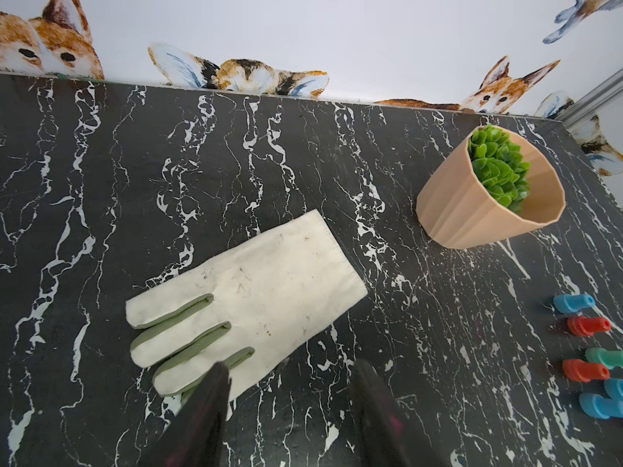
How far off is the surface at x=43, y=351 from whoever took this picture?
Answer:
23.2 cm
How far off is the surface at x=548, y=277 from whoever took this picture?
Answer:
45.6 cm
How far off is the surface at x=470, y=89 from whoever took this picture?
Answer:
56.7 cm
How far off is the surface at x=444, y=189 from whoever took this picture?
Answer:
35.7 cm
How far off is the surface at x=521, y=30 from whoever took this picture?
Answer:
47.3 cm
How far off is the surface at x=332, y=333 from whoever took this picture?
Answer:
31.9 cm
